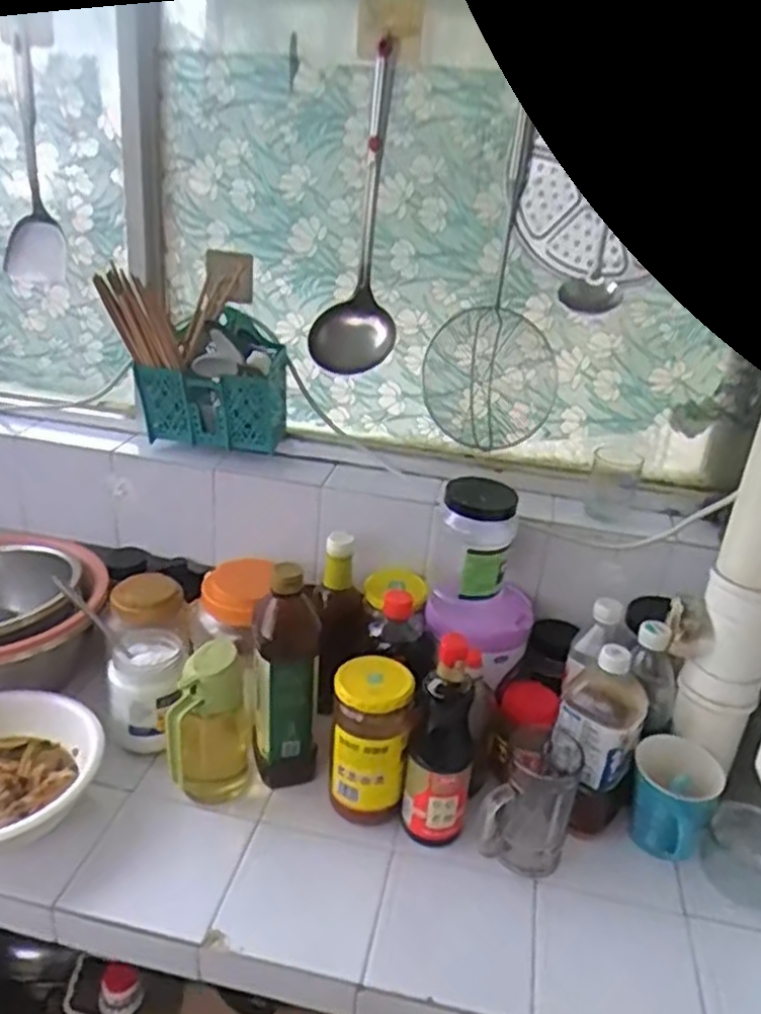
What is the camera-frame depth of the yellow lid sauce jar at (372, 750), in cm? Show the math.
Edges: (376, 655), (366, 824)
Real size across the line of sight ≈ 18.5 cm
Apparent size = √((376 − 366)² + (824 − 655)²) = 169 px
Focal length ≈ 750 px
Distance = focal length × real size / apparent size = 750 × 18.5 / 169 = 82.1 cm
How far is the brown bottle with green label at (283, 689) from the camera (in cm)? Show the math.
Edges: (285, 562), (285, 787)
Real size across the line of sight ≈ 25.6 cm
Apparent size = 787 − 562 = 225 px
Distance = focal length × real size / apparent size = 750 × 25.6 / 225 = 85.3 cm
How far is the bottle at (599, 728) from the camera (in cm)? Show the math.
Edges: (616, 643), (577, 832)
Real size across the line of sight ≈ 21.0 cm
Apparent size = √((616 − 577)² + (832 − 643)²) = 193 px
Distance = focal length × real size / apparent size = 750 × 21.0 / 193 = 81.6 cm
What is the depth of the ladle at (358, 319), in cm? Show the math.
Edges: (394, 38), (317, 366)
Real size across the line of sight ≈ 40.1 cm
Apparent size = √((394 − 317)² + (366 − 38)²) = 337 px
Distance = focal length × real size / apparent size = 750 × 40.1 / 337 = 89.2 cm
